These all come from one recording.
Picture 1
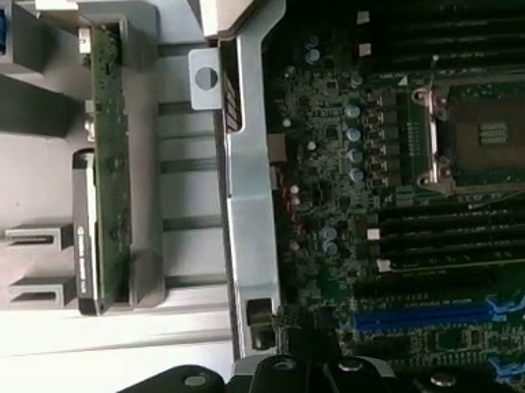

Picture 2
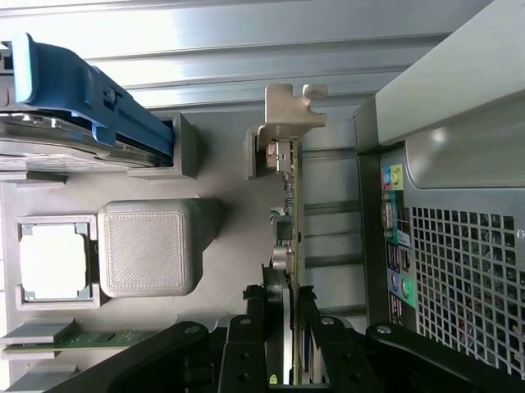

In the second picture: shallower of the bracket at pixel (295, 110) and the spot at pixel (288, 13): The bracket at pixel (295, 110).
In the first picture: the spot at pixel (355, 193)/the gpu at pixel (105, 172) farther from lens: The spot at pixel (355, 193).
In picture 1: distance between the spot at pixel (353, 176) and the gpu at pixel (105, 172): 15.1 cm.
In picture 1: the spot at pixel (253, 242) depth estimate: 20.3 cm.
